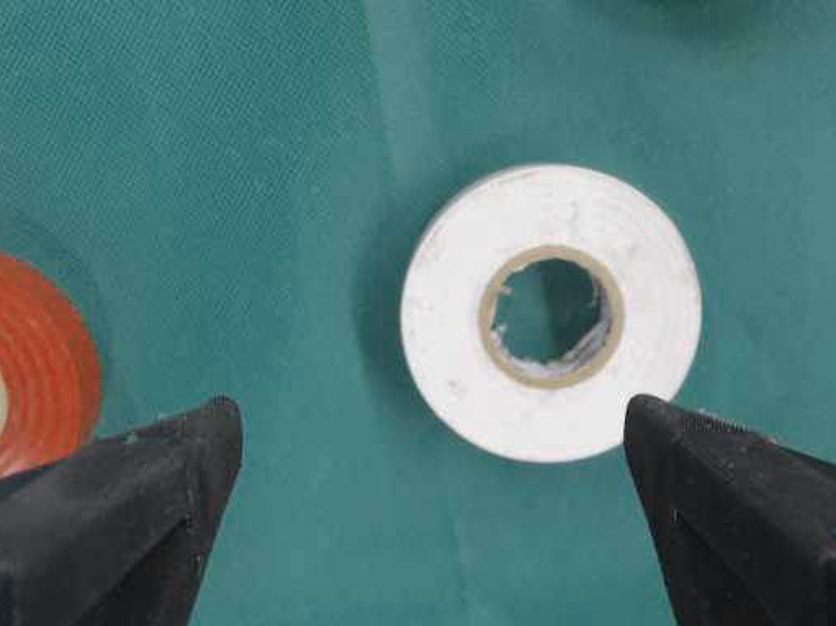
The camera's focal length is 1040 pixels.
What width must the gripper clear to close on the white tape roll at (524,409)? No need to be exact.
around 8 cm
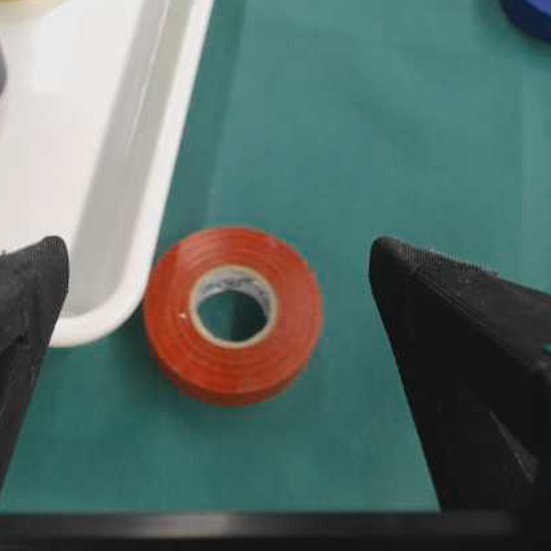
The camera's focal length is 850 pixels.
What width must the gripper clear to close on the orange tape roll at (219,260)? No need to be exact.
around 7 cm
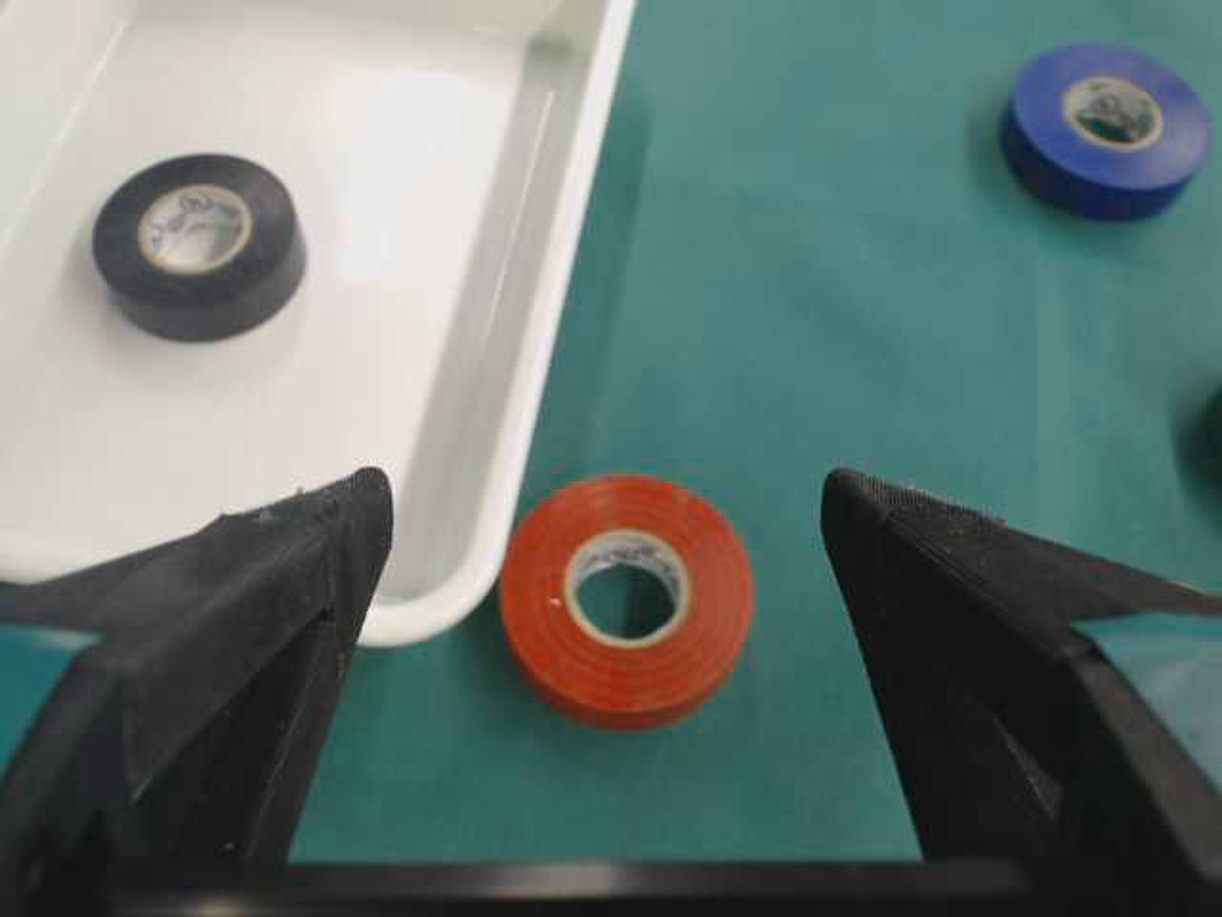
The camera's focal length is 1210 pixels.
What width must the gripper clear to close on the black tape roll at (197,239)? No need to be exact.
around 6 cm
